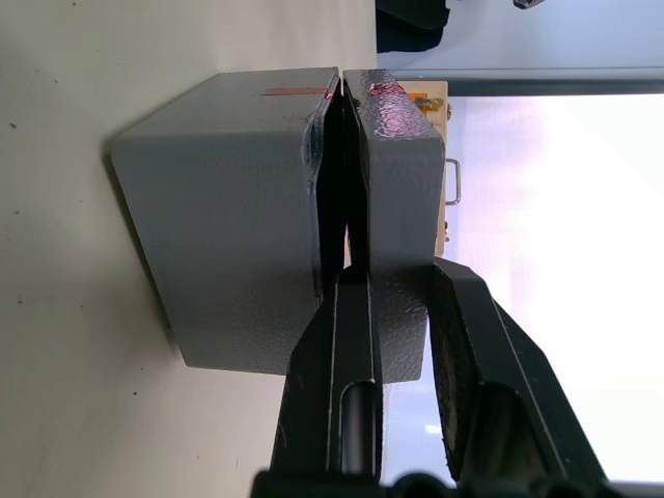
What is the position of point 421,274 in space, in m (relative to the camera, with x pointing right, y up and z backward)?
(0.021, -0.006, -0.091)

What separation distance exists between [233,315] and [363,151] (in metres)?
0.051

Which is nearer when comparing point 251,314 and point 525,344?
point 525,344

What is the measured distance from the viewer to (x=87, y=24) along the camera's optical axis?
3.13 inches

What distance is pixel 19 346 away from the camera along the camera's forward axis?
2.66 inches

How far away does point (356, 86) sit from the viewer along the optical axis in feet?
0.409

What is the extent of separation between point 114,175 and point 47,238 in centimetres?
2.1

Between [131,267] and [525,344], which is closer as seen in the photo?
[525,344]

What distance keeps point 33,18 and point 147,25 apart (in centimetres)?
3.5

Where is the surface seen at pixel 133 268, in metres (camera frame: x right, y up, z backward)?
(-0.047, -0.005, -0.097)

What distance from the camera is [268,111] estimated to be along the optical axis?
3.60 inches

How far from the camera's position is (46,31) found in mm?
70

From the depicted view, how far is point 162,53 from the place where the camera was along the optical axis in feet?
0.346

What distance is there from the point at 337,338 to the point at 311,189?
1.22 inches

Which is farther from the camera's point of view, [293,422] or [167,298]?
[167,298]

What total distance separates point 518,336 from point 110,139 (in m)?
0.090

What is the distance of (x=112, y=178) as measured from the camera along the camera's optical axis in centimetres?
8.8

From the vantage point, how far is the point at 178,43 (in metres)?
0.114

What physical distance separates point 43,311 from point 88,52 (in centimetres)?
5.1

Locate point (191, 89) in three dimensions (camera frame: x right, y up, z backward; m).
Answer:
(-0.041, 0.047, -0.121)

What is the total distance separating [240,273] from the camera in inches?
3.73
